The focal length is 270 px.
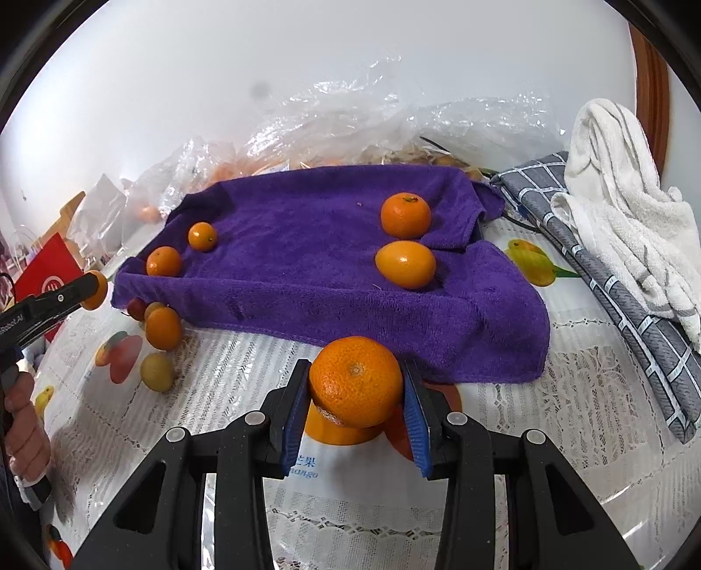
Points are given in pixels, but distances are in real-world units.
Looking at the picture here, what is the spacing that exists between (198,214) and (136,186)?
0.186 m

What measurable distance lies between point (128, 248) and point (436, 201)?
475 mm

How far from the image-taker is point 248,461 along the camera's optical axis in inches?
2.25

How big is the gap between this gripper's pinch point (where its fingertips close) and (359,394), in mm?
33

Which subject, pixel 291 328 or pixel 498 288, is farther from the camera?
pixel 291 328

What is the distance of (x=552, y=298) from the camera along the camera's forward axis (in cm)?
16.3

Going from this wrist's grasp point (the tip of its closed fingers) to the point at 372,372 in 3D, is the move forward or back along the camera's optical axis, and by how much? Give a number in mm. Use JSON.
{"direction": "back", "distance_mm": 29}

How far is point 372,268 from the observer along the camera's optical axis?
0.654 feet

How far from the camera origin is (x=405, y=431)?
0.394ft

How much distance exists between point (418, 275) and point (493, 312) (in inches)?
2.31

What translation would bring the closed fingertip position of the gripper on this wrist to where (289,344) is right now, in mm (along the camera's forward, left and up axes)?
(36, 43, 7)

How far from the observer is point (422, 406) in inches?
3.28

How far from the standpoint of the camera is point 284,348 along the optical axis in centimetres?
16.4

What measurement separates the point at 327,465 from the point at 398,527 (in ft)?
0.152

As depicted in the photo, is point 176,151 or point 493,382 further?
point 176,151

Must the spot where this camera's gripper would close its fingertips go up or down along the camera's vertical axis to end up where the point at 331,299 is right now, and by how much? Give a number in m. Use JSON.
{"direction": "up", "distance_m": 0.036}

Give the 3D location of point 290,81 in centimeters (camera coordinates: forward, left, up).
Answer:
(31.5, 10.4, 34.4)

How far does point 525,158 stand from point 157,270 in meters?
0.447

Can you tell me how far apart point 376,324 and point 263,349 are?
0.077 meters

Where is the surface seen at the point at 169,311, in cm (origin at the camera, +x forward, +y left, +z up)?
(17.0, 14.2, -0.9)

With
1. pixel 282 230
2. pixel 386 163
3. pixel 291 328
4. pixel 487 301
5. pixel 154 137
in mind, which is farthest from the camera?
pixel 154 137

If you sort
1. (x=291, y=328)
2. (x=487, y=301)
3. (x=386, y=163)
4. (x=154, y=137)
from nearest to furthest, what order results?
1. (x=487, y=301)
2. (x=291, y=328)
3. (x=386, y=163)
4. (x=154, y=137)

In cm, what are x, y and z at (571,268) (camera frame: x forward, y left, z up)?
(18.1, -19.0, 2.6)

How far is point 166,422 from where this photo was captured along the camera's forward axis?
0.427ft

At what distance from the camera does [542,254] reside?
19.9 centimetres

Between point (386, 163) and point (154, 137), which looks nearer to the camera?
point (386, 163)

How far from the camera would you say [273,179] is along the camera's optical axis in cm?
31.3
